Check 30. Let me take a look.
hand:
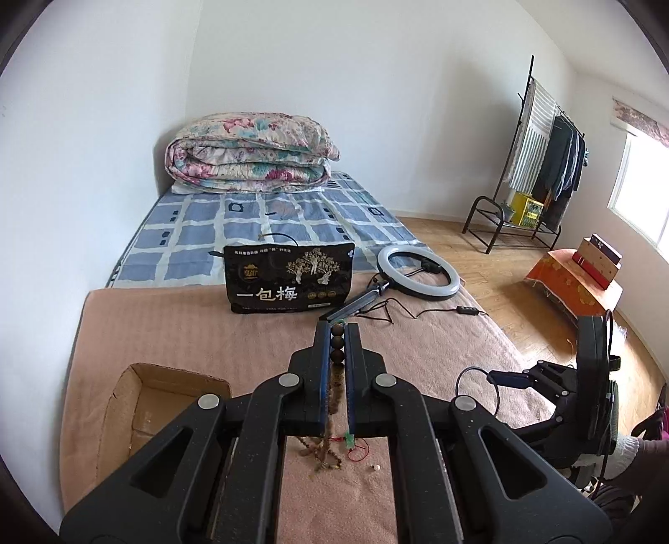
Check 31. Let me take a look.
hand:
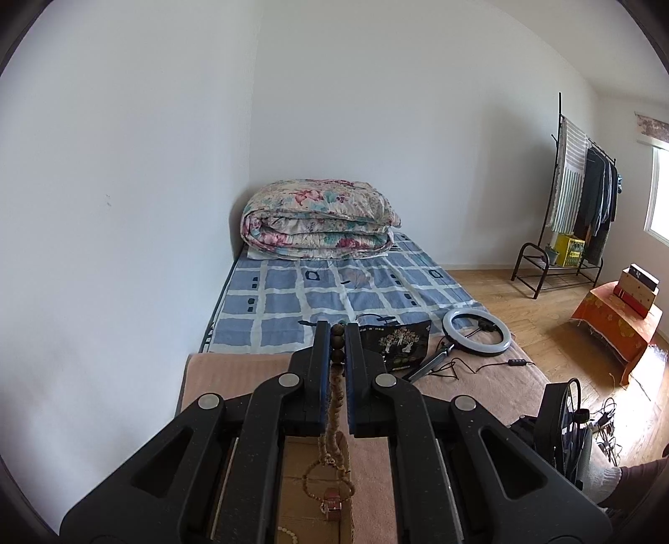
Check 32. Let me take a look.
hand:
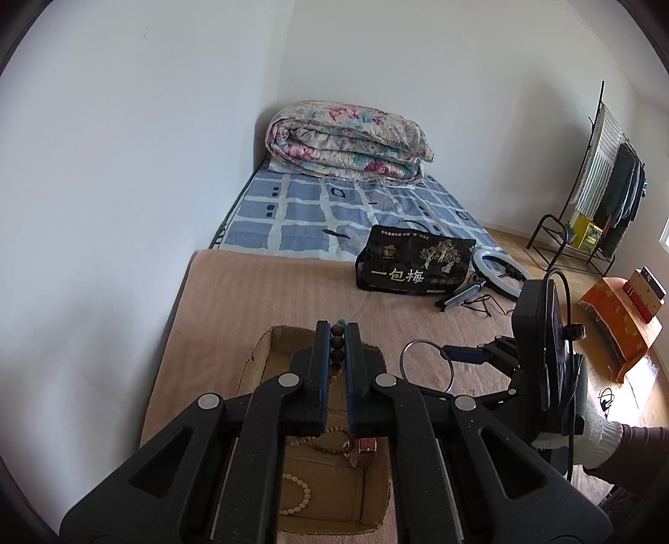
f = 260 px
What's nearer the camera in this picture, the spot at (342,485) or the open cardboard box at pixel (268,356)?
the spot at (342,485)
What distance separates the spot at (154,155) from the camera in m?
0.27 meters
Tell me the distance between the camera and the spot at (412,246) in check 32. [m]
0.48 meters
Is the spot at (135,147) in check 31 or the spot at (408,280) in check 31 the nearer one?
the spot at (135,147) in check 31
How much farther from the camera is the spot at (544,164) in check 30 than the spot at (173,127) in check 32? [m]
1.28 meters
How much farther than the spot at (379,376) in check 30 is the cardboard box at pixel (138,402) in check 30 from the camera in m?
0.18 meters
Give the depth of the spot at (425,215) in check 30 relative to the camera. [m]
2.05 meters
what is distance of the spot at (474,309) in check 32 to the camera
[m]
0.54 meters
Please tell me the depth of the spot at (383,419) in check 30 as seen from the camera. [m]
0.07 meters
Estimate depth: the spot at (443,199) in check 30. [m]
2.01 meters
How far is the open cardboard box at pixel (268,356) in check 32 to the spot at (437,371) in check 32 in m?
0.28 meters
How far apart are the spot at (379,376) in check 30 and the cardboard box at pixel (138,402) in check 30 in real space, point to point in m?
0.40 meters
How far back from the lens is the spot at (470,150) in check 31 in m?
1.58 meters
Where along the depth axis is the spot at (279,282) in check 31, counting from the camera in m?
0.99 meters
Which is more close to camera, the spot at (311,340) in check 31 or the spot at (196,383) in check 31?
the spot at (196,383) in check 31
